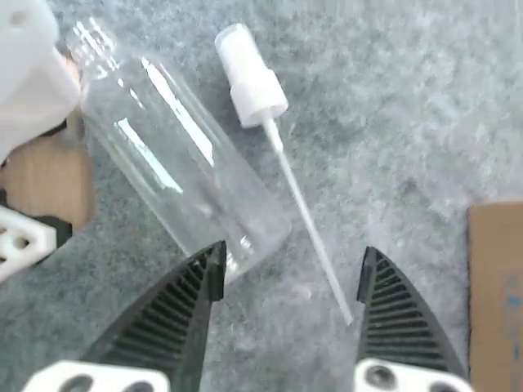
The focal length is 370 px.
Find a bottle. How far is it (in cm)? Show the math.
Pixel: (173, 151)
Endpoints: (75, 24), (257, 262)
Size in the image = √((257 - 75)² + (262 - 24)²) = 300 px
Physical size ≈ 14.2 cm
Depth = focal length × physical size / size in the image = 370 × 14.2 / 300 = 17.5 cm
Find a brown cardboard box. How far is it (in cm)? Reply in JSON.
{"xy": [494, 224], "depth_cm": 19.1}
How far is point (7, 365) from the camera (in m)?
0.15
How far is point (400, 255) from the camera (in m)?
0.20
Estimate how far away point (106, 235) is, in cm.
16.2
